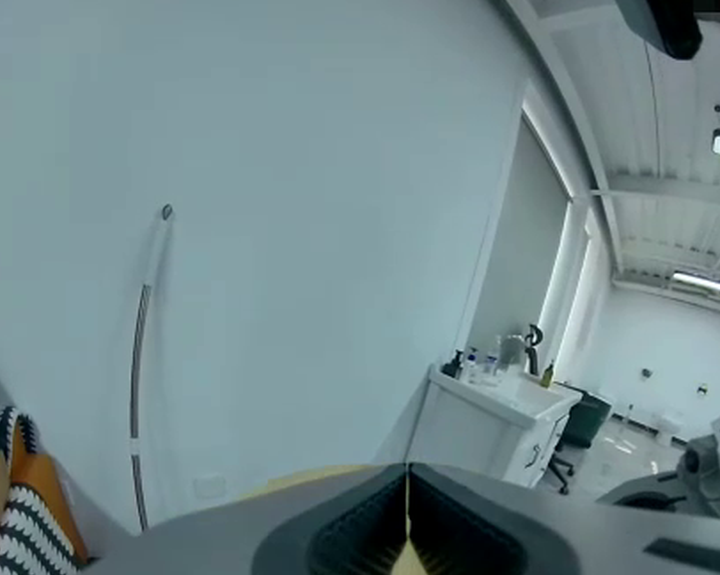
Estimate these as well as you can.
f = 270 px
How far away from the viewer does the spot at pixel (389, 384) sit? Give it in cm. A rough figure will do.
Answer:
~100 cm.
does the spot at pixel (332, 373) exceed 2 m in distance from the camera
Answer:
No.
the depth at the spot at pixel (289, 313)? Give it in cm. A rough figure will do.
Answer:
~76 cm.
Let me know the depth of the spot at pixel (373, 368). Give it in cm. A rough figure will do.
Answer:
~95 cm.
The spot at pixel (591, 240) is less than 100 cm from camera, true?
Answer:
No.
